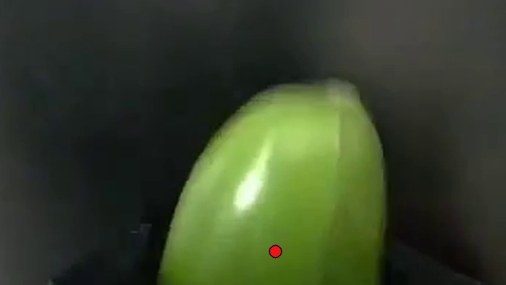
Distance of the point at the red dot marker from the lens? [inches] 3
